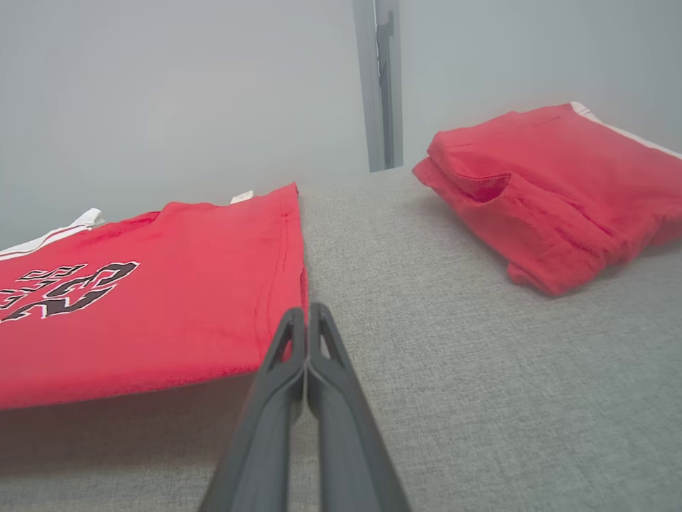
### What is the distance between pixel (53, 148) and pixel (518, 45), measured point to point (inches)?
32.6

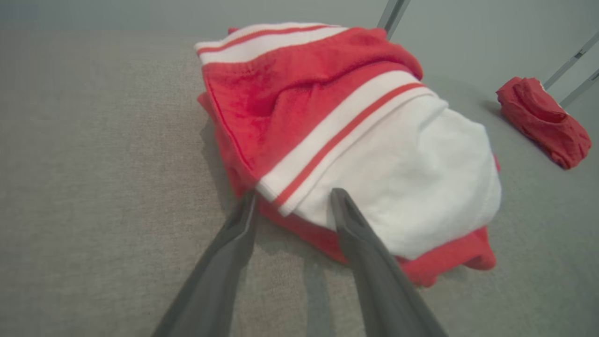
### What is the distance between pixel (315, 190) and pixel (322, 304), measured point to point (inches)?
2.2

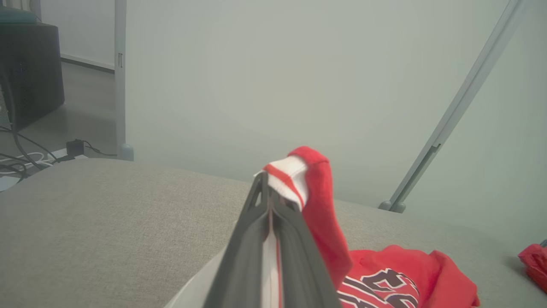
### What is the distance between pixel (137, 265) and pixel (381, 179), measured point to point (inches)?
29.9

